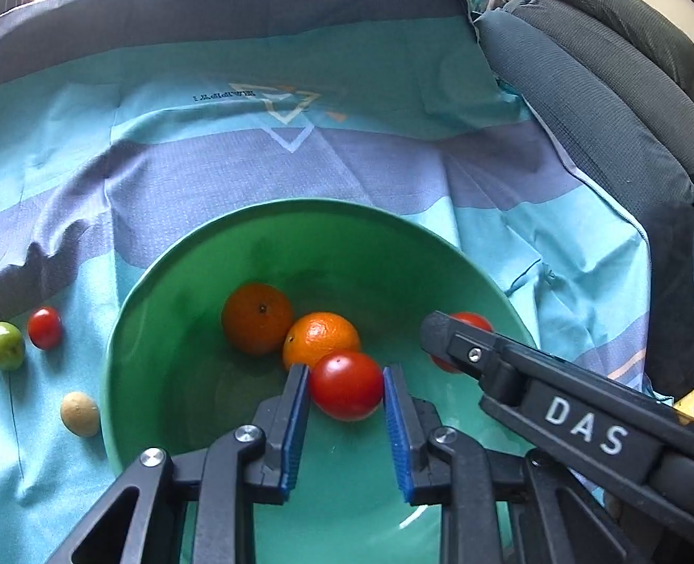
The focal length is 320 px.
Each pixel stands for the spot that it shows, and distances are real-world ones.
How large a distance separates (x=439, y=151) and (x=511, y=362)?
45.5 cm

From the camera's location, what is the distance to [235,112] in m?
0.336

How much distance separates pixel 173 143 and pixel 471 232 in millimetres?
348

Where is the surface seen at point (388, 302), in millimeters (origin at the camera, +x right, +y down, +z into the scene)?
(27, 13, 212)

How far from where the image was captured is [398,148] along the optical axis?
0.412 meters

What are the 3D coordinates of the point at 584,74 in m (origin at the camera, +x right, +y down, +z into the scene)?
(0.518, -0.466, 0.445)

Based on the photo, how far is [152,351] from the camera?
12.8 cm

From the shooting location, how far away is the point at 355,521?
0.464 ft

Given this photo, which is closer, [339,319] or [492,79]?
[339,319]

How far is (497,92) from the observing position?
47.0cm

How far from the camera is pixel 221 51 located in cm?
37.3

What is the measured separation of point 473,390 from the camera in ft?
0.585

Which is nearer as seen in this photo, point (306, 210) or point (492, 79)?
point (306, 210)

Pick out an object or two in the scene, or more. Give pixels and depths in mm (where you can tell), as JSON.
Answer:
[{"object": "red tomato", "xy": [346, 386], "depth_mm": 114}, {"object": "tan ball", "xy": [81, 413]}, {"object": "green fruit", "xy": [3, 344]}, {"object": "grey sofa", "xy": [610, 82]}, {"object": "small red fruit", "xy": [44, 326]}, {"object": "green bowl", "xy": [162, 318], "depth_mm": 136}]

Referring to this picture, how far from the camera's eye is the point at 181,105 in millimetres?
325

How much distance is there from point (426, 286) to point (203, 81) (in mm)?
423

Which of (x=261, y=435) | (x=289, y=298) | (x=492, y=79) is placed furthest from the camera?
(x=492, y=79)

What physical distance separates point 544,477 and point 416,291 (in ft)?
0.498
